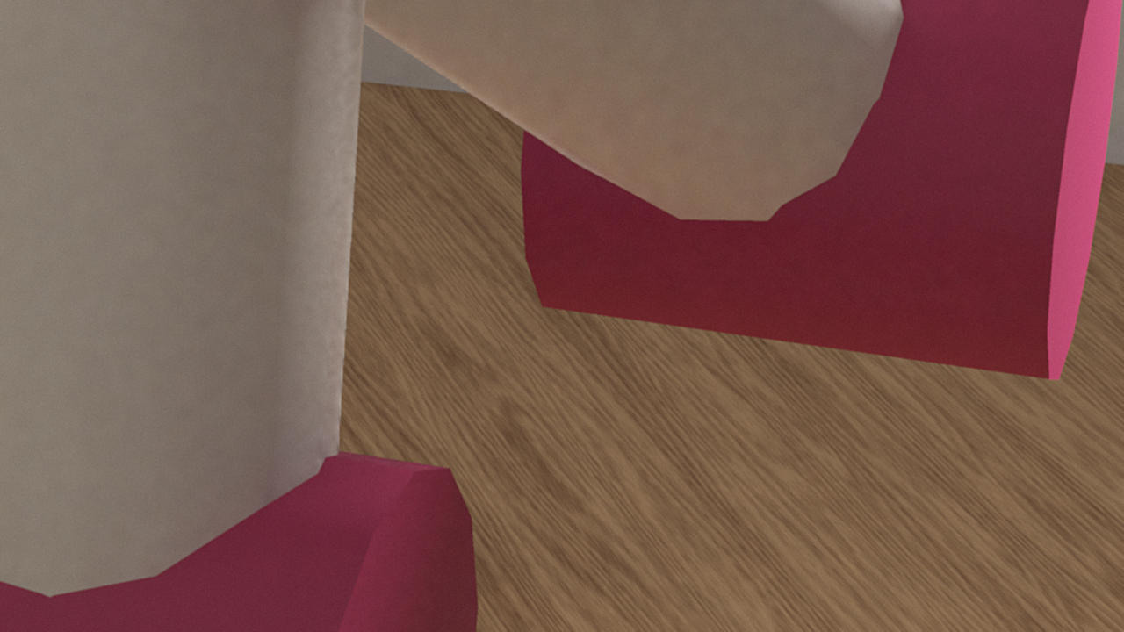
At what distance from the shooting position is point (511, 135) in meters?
3.000

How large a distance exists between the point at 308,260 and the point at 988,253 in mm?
158

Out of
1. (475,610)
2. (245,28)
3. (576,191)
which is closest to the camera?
(245,28)

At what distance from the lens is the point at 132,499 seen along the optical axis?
1.750ft

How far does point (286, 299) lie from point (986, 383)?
2057 mm

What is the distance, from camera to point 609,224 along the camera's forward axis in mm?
660

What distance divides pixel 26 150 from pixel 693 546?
1.810 meters

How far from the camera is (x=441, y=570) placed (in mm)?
583

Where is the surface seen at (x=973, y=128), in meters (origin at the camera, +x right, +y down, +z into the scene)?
(0.079, -0.036, 0.633)

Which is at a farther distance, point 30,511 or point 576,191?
point 576,191

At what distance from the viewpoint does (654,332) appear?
8.623 feet

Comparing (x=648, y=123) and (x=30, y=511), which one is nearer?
(x=30, y=511)

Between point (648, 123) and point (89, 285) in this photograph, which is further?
point (648, 123)

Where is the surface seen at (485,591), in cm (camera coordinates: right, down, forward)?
(-5.3, 18.8, 224.6)

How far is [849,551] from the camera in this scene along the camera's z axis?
231.0 centimetres

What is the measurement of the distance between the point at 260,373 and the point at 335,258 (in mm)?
26

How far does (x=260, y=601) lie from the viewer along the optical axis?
0.532 m

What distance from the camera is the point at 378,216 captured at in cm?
282.4

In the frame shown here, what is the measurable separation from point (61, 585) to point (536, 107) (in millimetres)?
136

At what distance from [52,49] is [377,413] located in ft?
6.478

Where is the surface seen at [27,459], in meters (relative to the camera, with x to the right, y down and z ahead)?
(-0.087, 0.023, 0.532)

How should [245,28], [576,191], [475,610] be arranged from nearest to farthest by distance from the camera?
[245,28], [475,610], [576,191]

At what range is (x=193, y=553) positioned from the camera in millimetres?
539
